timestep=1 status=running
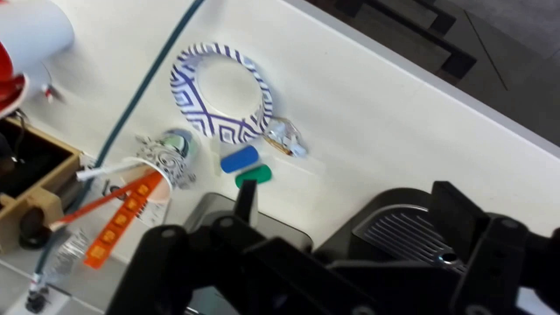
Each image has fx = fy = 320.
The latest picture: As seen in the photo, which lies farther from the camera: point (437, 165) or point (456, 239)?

Point (437, 165).

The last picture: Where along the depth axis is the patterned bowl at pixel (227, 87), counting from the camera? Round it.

43 cm.

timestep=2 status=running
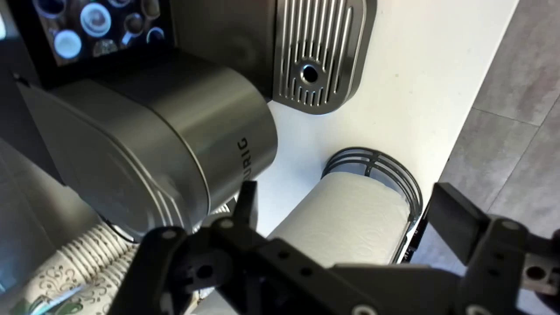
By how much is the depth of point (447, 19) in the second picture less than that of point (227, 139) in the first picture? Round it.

12 cm.

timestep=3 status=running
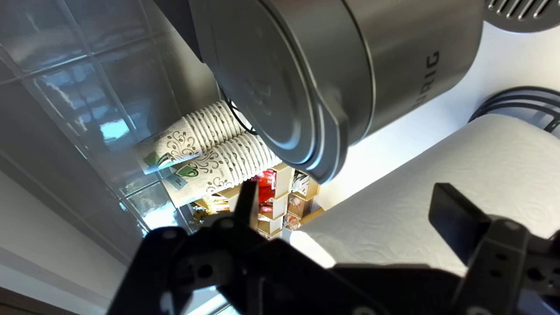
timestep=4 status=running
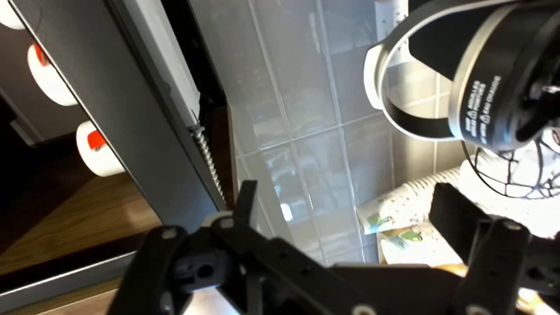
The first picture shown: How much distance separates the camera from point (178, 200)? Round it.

60 cm.

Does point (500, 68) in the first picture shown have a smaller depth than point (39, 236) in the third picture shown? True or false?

False.

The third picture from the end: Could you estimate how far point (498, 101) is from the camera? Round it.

109 cm.

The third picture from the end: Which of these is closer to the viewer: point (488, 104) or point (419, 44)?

Point (419, 44).

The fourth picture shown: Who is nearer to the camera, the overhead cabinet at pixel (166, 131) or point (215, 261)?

Point (215, 261).

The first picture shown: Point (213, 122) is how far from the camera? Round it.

46 cm.

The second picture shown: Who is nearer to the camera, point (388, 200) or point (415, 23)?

Point (415, 23).

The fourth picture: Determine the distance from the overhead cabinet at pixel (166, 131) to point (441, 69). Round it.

33 cm.

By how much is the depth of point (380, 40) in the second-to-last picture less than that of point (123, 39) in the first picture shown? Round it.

27 cm.

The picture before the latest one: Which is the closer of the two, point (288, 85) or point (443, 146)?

Point (288, 85).

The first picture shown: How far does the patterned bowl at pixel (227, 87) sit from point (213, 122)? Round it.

6 cm.

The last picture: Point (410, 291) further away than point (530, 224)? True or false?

False.

